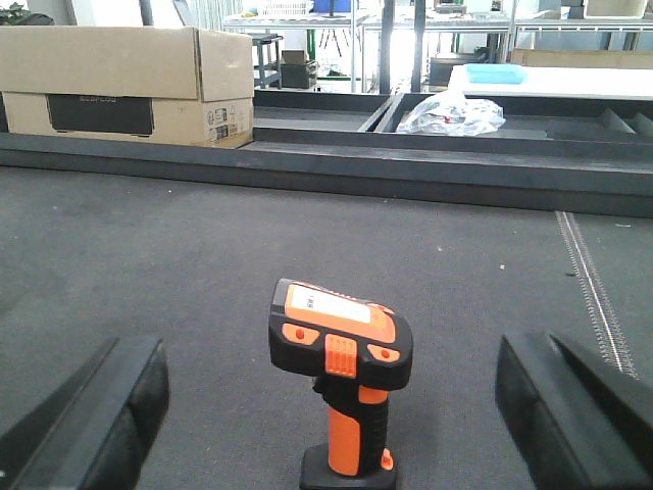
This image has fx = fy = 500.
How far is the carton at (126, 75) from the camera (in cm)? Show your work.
Physical span ≈ 22.8 cm
Opposite edges: (125, 140), (128, 26)
Apparent span = √((128 - 125)² + (140 - 26)²) = 114 px
Distance = focal length · physical span / apparent span = 500 · 22.8 / 114 = 100.0 cm
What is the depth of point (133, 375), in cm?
9.7
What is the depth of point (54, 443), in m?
0.079
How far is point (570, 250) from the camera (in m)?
0.756
